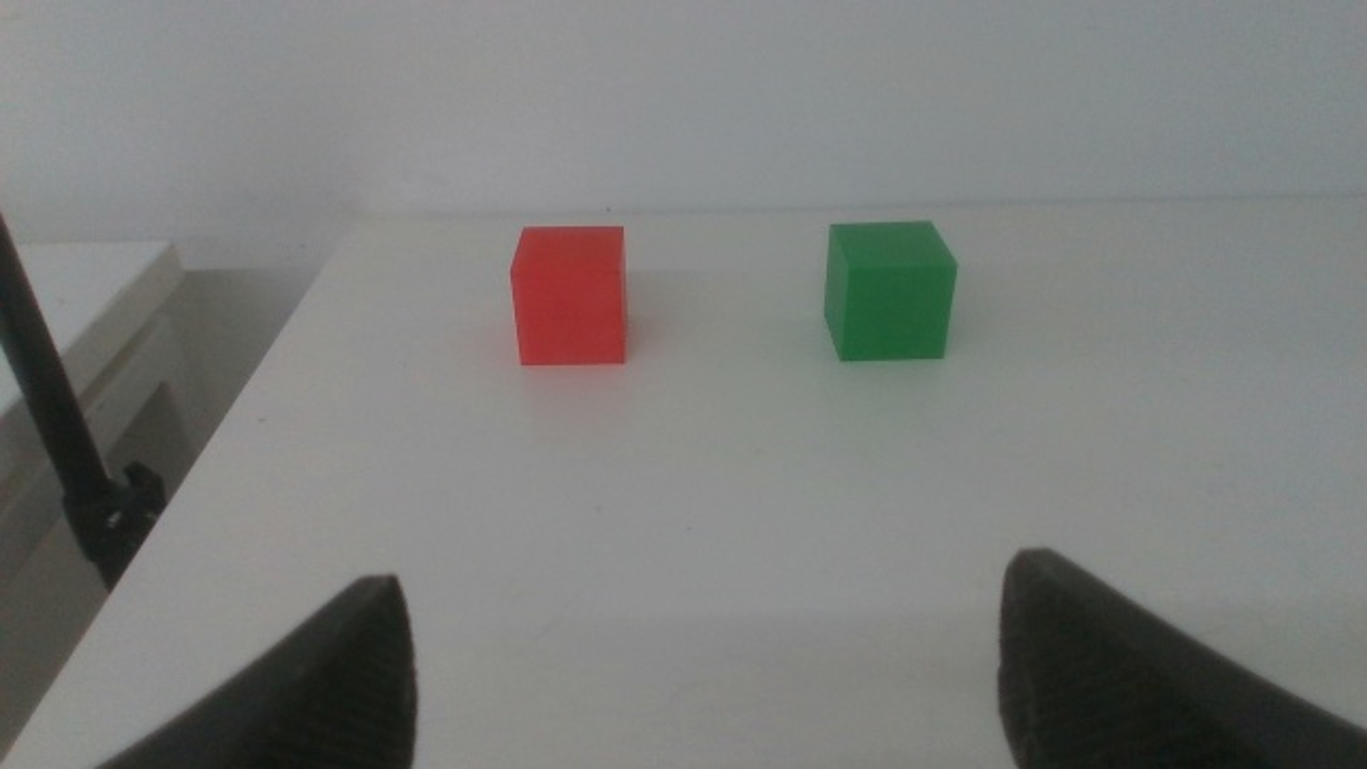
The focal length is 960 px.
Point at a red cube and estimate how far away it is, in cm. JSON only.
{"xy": [571, 257], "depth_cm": 45.1}
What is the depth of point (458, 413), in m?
0.440
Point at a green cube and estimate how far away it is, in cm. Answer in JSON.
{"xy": [889, 259], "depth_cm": 44.9}
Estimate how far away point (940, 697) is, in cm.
29.8
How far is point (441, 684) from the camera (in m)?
0.306
